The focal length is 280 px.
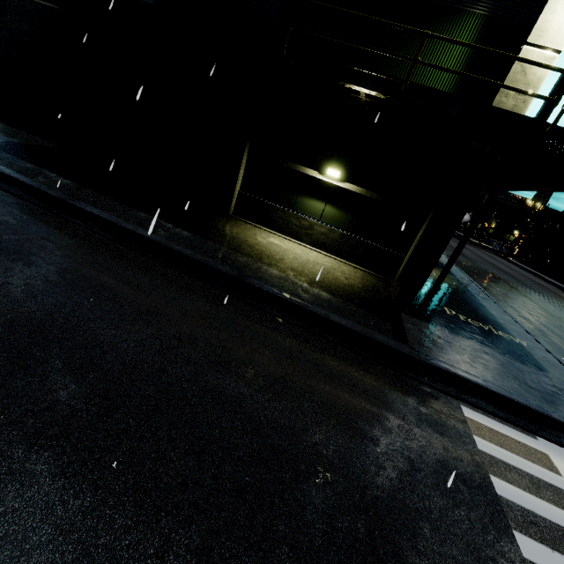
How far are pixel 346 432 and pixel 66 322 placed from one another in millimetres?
4147

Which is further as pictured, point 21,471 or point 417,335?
point 417,335

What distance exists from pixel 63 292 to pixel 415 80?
10833mm

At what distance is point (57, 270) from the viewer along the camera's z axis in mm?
4922

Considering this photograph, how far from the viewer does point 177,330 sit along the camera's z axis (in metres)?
4.55

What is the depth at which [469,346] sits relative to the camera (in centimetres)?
716

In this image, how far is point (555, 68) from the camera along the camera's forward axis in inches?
217

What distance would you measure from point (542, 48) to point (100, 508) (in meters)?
13.0

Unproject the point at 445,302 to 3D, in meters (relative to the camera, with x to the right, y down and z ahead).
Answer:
(5.83, 0.74, 10.05)

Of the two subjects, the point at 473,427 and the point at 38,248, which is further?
the point at 38,248

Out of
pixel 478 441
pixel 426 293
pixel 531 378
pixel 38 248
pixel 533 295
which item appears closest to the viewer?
pixel 478 441

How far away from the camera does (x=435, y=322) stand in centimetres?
791

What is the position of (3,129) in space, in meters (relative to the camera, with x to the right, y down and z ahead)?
(-12.21, -6.69, 12.34)

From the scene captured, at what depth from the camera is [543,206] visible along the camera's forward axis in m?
41.8

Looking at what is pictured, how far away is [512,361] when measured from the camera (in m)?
7.20

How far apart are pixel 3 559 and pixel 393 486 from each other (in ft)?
11.6

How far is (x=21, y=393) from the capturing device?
290 centimetres

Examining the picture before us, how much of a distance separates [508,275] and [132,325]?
105ft

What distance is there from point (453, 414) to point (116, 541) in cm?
508

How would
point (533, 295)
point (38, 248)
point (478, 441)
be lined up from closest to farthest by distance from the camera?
1. point (478, 441)
2. point (38, 248)
3. point (533, 295)

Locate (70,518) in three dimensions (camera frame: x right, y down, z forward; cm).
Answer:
(-165, 184, 219)

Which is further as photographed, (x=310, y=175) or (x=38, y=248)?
(x=310, y=175)

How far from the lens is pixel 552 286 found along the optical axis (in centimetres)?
2959
